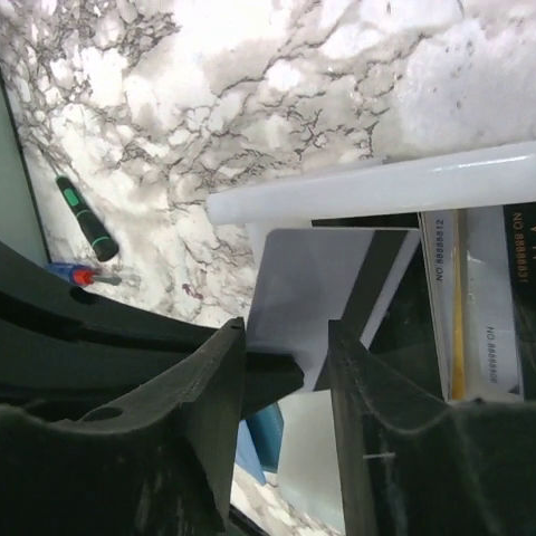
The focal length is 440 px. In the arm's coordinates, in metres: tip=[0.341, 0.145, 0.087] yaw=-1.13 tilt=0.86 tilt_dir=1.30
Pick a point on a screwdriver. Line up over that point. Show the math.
Screwdriver: pixel (105, 248)
Spot straight below the gripper: (301, 320)
Gap right in the image ≈ -0.268 m
Gap up in the image ≈ -0.035 m (as if seen from straight overhead; perspective puts the point's pixel above the landing spot)
Image right, in the arm's axes = (cos(yaw), sin(yaw)) = (cos(-1.13), sin(-1.13)) = (0.427, -0.904)
Image up, in the arm's axes = (-sin(yaw), cos(yaw)) = (0.904, 0.427)
Move = gap right * image right + gap up * image up = -0.268 * (0.427, -0.904) + (-0.035) * (0.904, 0.427) = (-0.146, 0.227) m
New position = tip + move = (0.341, 0.145) + (-0.146, 0.227) = (0.195, 0.372) m
Distance to move = sqrt((-0.146)^2 + 0.227^2) = 0.270 m
Lined up before moving (within 0.02 m)? 0.270 >= 0.02, so no
